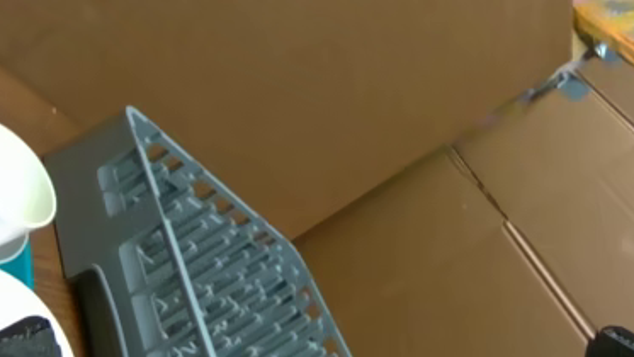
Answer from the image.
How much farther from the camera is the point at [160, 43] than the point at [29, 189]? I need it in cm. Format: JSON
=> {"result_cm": 32.7}
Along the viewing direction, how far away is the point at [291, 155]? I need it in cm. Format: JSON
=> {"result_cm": 96.4}
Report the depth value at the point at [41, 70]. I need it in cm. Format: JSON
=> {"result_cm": 63.0}
